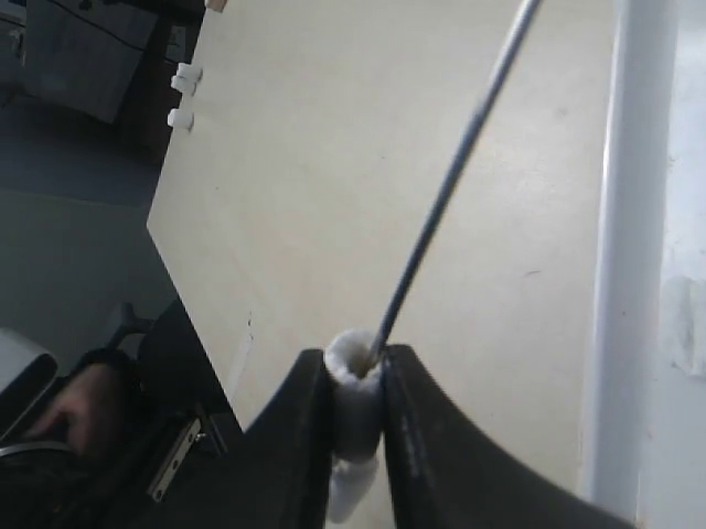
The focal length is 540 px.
**Given the spot at pixel (281, 500) and the spot at pixel (690, 211), return the one closer to the camera. Use a full sentence.**
Weighing the spot at pixel (281, 500) against the spot at pixel (690, 211) for camera distance, the nearer is the spot at pixel (281, 500).

**farther from camera: the spot at pixel (480, 149) than the spot at pixel (555, 177)?**
Yes

**How far away does the spot at pixel (221, 228) sit from the point where this was shot? Use a full sentence.**
From the lens, the spot at pixel (221, 228) is about 53.2 cm away.

**Depth estimate for the spot at pixel (669, 476), please. Use a full sentence.**
In this image, the depth of the spot at pixel (669, 476) is roughly 17.5 cm.

**Estimate how far from the lens the spot at pixel (459, 476) is. Use a full sentence.**
The spot at pixel (459, 476) has a depth from the camera of 6.9 cm.

